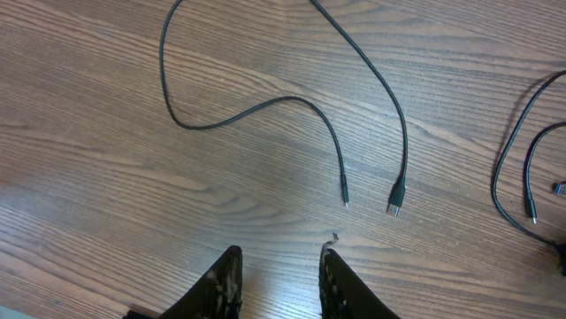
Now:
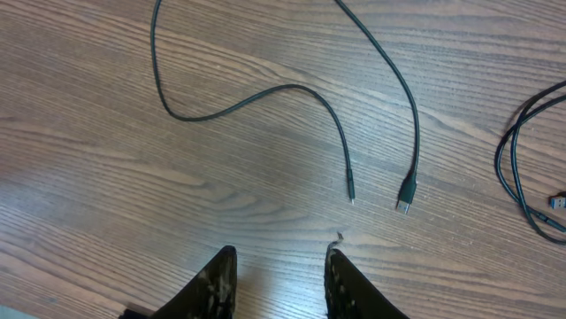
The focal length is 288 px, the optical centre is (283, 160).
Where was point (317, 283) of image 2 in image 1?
[313, 284]
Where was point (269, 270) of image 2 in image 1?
[268, 271]
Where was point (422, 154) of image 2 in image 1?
[410, 161]
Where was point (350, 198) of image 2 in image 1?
[344, 201]
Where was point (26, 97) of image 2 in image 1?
[40, 106]
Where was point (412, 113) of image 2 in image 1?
[400, 123]
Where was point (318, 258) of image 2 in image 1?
[315, 259]
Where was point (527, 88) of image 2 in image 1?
[503, 101]
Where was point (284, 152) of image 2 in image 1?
[282, 159]
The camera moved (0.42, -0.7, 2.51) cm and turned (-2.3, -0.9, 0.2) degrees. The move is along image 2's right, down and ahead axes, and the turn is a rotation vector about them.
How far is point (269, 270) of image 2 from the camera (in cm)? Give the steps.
Same point in image 1: (268, 271)
Lens distortion: small
Corrected for the turn = (268, 271) rotated by (2.3, 0.9, -0.2) degrees = (273, 258)
Parallax in y = 258 − 270 = -12 px
Pixels from centre = 258 − 160 = 98 px
Depth = (focal length × move down − pixels from centre × move ahead) ÷ parallax = (288 × (-0.7) − 98 × 2.51) ÷ (-12) = (-201.6 − 245.98) ÷ (-12) = -447.58 ÷ (-12) = 37.3 cm
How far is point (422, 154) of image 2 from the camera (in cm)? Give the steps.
Same point in image 1: (410, 161)
Lens distortion: small
Corrected for the turn = (410, 161) rotated by (2.3, 0.9, -0.2) degrees = (416, 149)
Parallax in x = 416 − 422 = -6 px, too small to triangulate
Depth ≈ 33.6 cm
